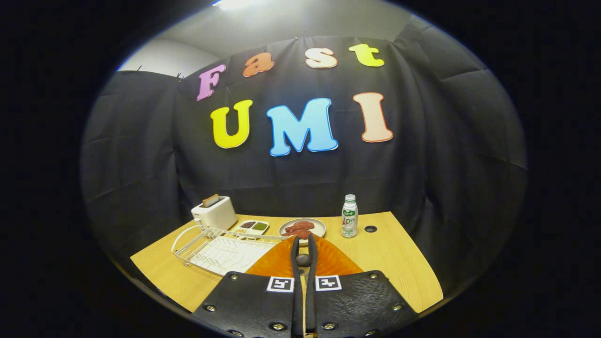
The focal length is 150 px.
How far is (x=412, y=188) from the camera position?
27.11 inches

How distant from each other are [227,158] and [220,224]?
0.435 metres

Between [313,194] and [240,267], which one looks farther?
[313,194]

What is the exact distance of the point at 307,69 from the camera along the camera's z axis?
26.14 inches

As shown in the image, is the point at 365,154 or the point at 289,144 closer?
the point at 365,154

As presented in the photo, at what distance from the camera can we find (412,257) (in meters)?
0.332

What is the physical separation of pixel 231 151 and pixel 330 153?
555 mm

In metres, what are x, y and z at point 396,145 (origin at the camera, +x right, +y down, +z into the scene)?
(0.459, -0.168, 0.659)

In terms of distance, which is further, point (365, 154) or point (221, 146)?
point (221, 146)

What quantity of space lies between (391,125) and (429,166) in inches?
13.02

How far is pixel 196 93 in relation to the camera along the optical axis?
2.537 feet

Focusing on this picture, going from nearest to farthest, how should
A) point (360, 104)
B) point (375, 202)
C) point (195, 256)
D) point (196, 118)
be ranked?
1. point (195, 256)
2. point (360, 104)
3. point (375, 202)
4. point (196, 118)

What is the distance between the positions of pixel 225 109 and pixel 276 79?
0.368 meters

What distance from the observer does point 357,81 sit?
2.074 feet

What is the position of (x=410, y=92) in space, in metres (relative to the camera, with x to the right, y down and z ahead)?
(0.588, -0.530, 0.578)

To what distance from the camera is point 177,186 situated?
0.831m

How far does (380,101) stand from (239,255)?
3.302ft

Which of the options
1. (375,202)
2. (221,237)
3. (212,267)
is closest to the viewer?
(212,267)

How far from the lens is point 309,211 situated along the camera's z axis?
79.5 cm

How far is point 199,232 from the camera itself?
1.970ft

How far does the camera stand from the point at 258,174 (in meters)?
0.810

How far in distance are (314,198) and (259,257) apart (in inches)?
17.03

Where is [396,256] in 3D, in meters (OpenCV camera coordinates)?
(0.305, 0.306, 0.371)
